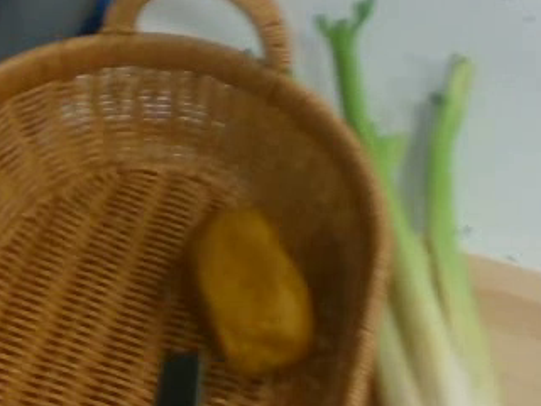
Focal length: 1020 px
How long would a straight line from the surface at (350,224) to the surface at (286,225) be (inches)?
2.0
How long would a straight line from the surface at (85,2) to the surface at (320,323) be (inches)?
24.6
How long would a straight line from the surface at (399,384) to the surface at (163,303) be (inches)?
5.3
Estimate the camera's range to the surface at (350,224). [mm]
551
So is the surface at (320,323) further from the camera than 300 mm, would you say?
yes
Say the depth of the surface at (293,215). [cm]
58.6
